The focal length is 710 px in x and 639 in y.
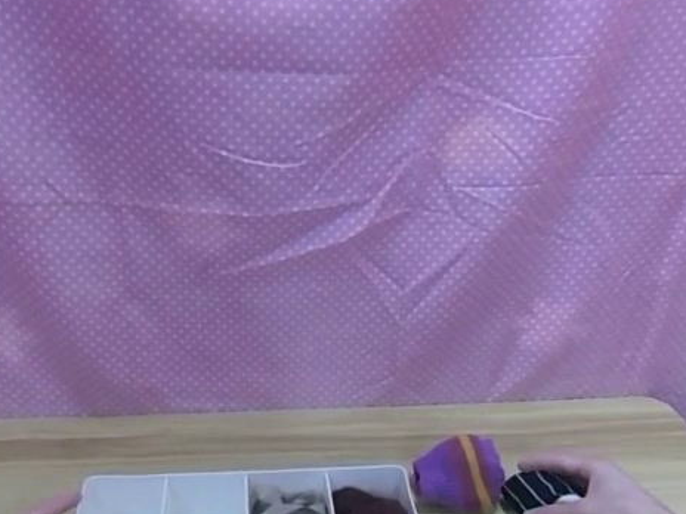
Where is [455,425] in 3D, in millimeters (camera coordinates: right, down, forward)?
(127, 212, 800)

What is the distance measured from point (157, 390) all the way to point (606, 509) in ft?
1.579

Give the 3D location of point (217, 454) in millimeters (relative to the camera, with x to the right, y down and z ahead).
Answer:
(-132, 229, 723)

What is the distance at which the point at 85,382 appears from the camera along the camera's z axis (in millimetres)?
777

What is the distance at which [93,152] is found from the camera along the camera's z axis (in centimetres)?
67.2

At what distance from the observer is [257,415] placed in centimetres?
81.7

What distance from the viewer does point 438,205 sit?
73.9 cm

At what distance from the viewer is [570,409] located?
848 millimetres

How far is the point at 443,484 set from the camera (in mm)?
662

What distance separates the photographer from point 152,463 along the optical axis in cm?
70.1

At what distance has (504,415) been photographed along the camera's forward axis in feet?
2.715

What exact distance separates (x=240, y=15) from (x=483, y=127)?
26.2 cm

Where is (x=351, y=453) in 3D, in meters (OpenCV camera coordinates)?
(0.009, 0.225, 0.723)

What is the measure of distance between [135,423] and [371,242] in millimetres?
351

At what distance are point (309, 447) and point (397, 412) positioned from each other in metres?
0.142

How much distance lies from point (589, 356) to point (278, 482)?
418 millimetres

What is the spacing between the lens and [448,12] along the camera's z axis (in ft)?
2.111
